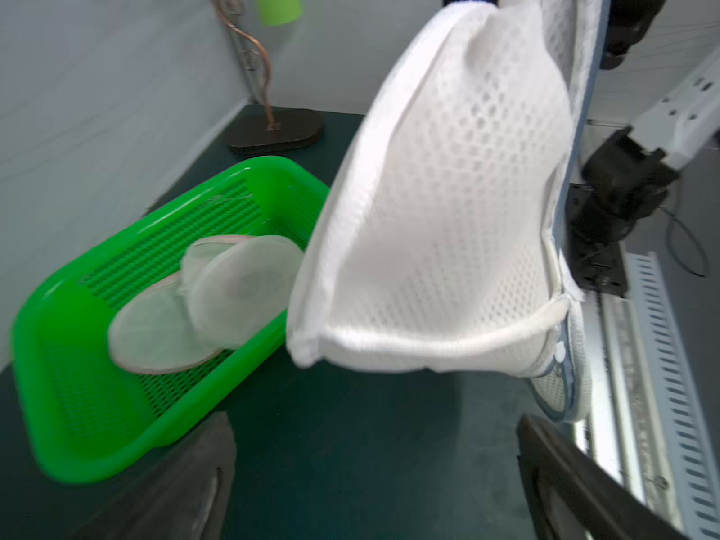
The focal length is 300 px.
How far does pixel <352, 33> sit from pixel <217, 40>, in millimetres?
314 millimetres.
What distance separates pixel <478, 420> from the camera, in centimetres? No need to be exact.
34 centimetres.
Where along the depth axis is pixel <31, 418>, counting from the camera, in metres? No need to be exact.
0.29 metres.
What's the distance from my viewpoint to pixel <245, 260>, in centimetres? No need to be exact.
43 centimetres.
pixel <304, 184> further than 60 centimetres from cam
No.
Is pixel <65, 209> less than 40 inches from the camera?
Yes.
